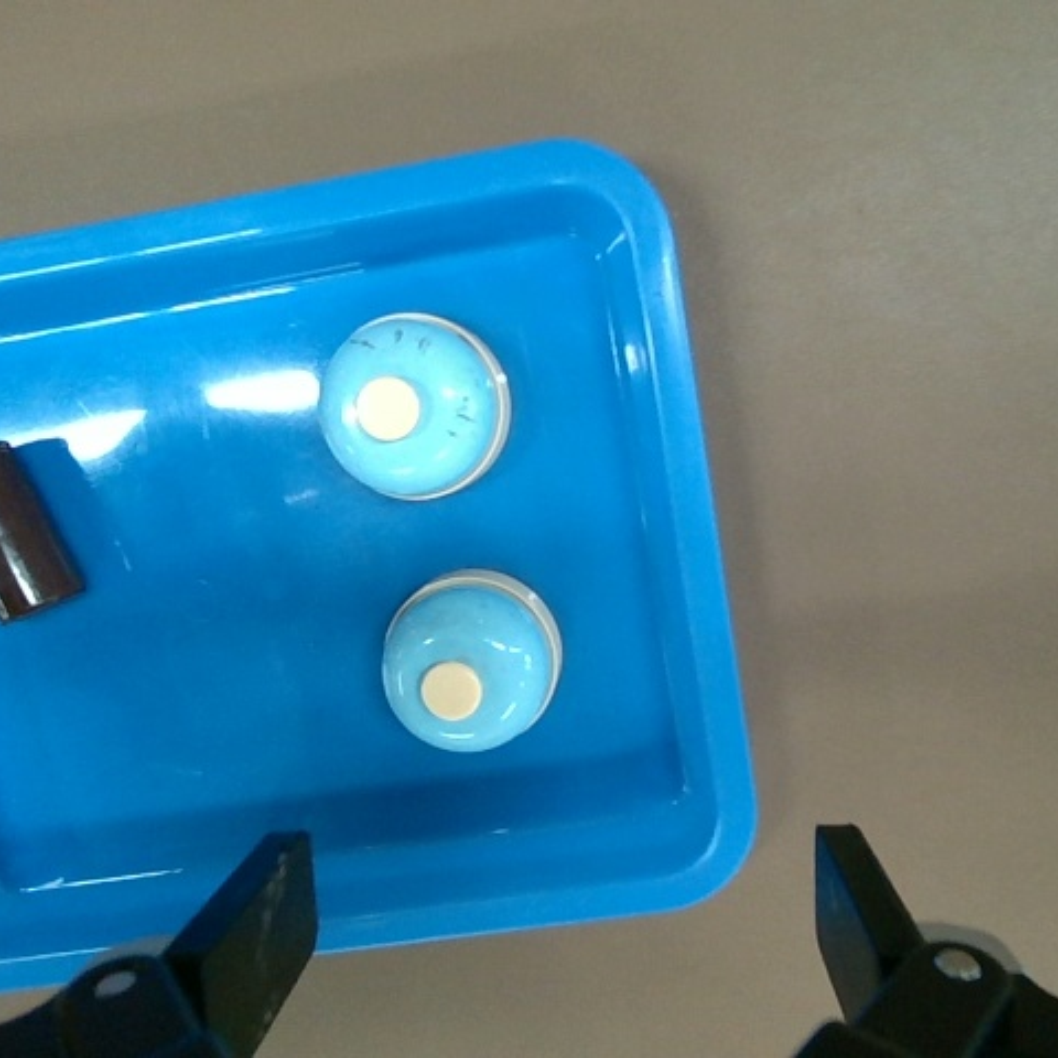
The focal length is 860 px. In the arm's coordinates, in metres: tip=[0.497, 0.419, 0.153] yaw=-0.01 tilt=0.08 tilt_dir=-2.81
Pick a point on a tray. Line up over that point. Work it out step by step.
Tray: at (109, 743)
Where the gripper would land: (617, 634)
Offset right in the picture ≈ -0.201 m
Offset up in the picture ≈ -0.045 m
Picture right, in the arm's axes = (cos(yaw), sin(yaw)) = (cos(-0.01), sin(-0.01)) = (1.000, -0.010)
Picture up, in the arm's axes = (-sin(yaw), cos(yaw)) = (0.010, 1.000)
Move = offset right × picture right + offset up × picture up = -0.201 × (1.000, -0.010) + (-0.045) × (0.010, 1.000) = (-0.201, -0.043) m
Goal = tip + move = (0.497, 0.419) + (-0.201, -0.043) = (0.296, 0.376) m
Distance to move = √((-0.201)² + (-0.043)²) = 0.206 m
Lined up to begin with (within 0.02 m)? 0.206 ≥ 0.02, so no
